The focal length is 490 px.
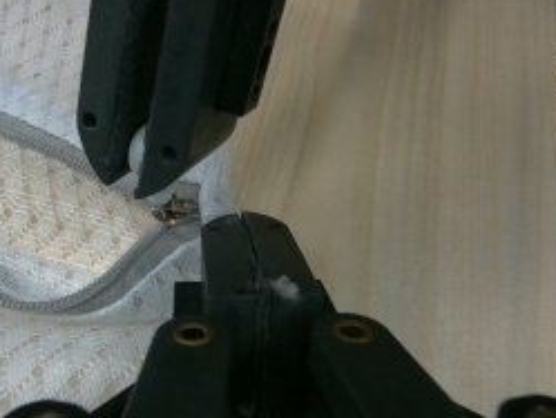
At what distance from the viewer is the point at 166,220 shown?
0.352 ft

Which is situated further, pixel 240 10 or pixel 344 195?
pixel 344 195

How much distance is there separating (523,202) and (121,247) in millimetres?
107

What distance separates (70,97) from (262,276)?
0.09 m

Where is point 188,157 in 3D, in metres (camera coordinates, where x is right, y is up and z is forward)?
(-0.015, 0.009, 0.080)

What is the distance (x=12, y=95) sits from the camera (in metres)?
0.12

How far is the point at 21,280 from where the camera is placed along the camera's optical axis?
0.10 meters

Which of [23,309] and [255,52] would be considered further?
[23,309]

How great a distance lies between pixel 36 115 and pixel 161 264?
5.8 centimetres

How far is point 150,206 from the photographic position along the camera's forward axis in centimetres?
11.0

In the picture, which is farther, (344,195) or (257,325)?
(344,195)

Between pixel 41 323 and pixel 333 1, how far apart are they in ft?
0.45

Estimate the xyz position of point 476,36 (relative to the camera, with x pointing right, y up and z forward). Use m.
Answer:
(0.064, 0.056, 0.171)

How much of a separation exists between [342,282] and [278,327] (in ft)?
0.19

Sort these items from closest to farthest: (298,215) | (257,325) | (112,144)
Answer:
(257,325), (112,144), (298,215)

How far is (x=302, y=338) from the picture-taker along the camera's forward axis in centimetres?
6.4

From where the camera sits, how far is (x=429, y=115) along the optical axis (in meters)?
0.15

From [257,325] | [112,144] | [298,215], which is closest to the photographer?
[257,325]

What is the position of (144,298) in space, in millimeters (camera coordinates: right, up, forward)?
(-29, -19, 101)

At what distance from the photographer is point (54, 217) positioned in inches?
4.36

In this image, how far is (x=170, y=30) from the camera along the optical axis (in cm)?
7.0

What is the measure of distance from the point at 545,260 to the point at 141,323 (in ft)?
0.34

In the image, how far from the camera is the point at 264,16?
0.249ft
